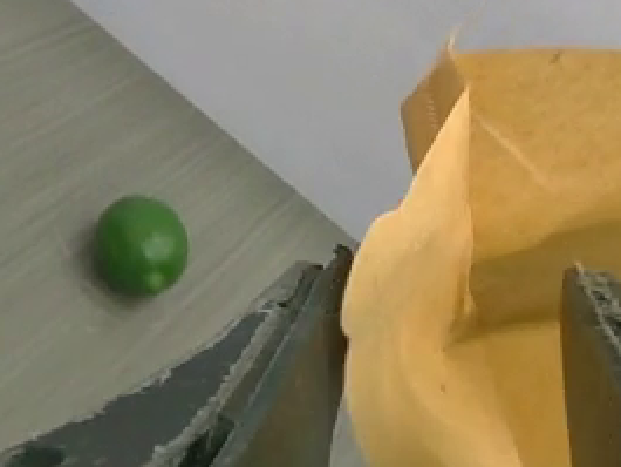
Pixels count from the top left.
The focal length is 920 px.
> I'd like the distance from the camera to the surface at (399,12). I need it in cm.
83.6 cm
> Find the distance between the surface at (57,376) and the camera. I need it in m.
0.676 m
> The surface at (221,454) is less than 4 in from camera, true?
yep
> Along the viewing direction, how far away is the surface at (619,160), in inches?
6.1 in
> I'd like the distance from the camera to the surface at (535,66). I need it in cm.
15.4 cm
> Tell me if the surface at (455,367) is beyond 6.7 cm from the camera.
yep
